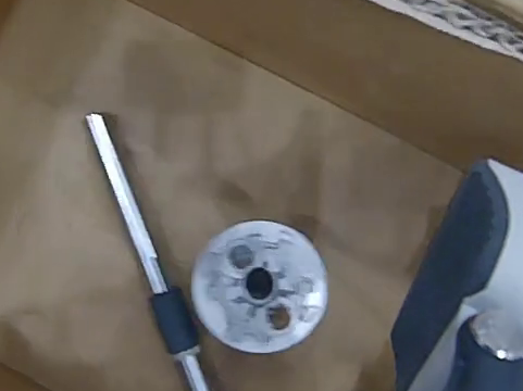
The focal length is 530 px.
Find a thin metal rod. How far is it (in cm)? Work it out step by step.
Location: (98, 126)
Edge pixels: (92, 113), (161, 292)
Span in pixels = sqrt((161 - 92)^2 + (292 - 113)^2) = 192 px
Actual span ≈ 10.4 cm
Distance from the camera = focal length * actual span / span in pixels = 530 * 10.4 / 192 = 28.7 cm
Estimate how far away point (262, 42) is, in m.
0.254
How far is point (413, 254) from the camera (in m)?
0.289
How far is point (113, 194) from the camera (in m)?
0.305
